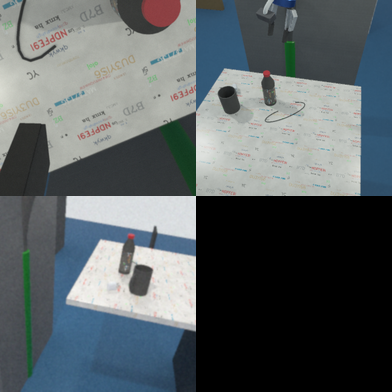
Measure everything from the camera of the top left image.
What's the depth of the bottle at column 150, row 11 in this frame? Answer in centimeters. 26.8 cm
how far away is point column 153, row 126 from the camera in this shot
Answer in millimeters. 511 mm
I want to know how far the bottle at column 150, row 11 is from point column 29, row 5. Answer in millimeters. 228 mm
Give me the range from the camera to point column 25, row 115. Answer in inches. 19.6 in
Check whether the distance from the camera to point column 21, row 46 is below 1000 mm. Yes
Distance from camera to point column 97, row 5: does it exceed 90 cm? No
